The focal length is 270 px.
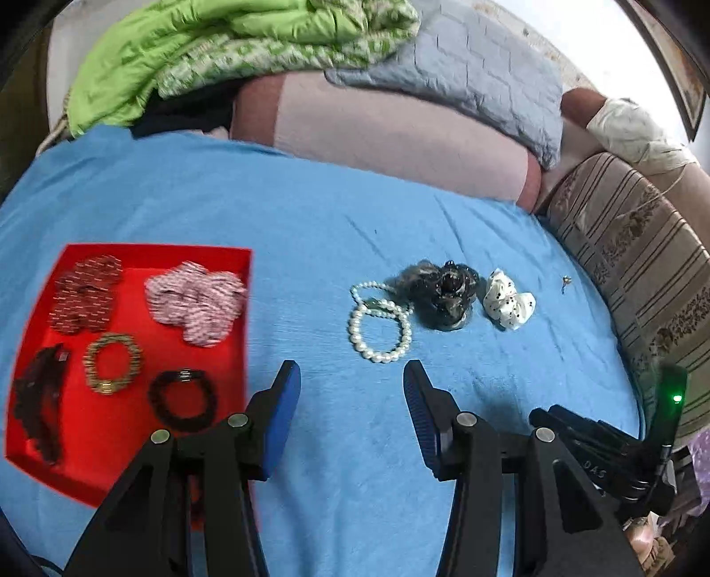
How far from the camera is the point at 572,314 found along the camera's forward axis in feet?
1.318

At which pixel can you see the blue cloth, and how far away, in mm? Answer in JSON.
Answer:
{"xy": [309, 231], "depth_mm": 336}

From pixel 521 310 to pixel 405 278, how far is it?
0.163m

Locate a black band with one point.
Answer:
[183, 400]

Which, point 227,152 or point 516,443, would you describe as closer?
point 516,443

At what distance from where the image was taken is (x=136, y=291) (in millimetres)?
206

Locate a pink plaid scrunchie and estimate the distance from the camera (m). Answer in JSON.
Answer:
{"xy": [198, 301], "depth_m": 0.196}

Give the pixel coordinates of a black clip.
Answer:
[38,400]

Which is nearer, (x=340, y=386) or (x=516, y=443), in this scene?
(x=516, y=443)

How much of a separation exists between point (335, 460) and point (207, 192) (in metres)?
0.366

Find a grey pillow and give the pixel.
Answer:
[465,66]

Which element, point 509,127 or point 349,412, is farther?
point 509,127

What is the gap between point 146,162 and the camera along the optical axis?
1.074 feet

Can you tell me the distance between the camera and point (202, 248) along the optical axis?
8.96 inches

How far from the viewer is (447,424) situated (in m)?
0.075

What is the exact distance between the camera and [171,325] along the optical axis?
20.2cm

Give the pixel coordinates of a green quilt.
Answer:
(200, 40)

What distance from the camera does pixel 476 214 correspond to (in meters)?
0.514

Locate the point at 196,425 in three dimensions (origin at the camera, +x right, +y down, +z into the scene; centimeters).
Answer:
(-11.5, 9.4, 16.0)

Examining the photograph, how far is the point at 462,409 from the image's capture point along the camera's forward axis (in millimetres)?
239

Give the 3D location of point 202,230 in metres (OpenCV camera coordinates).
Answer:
(-0.180, -0.079, 0.285)

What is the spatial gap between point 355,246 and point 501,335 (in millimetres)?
225

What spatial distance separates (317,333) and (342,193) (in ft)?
0.854
